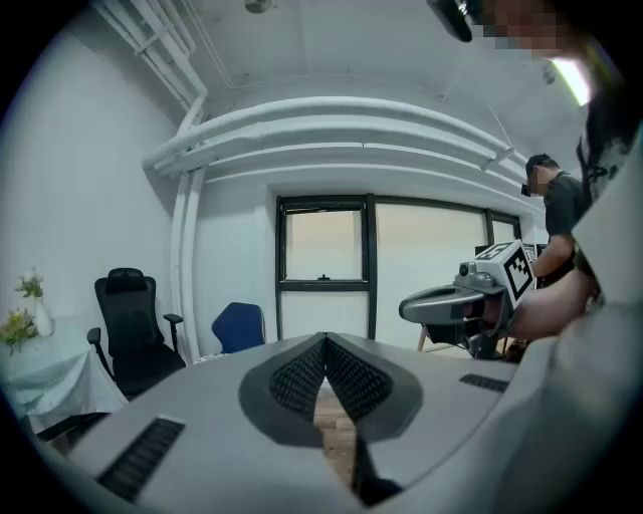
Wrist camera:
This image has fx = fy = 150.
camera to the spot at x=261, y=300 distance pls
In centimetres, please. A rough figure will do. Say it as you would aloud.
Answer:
one hundred seventeen centimetres
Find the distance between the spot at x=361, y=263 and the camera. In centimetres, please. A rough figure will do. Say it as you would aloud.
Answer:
one hundred forty-nine centimetres
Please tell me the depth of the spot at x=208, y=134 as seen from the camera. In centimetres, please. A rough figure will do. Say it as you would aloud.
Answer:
seventy-two centimetres
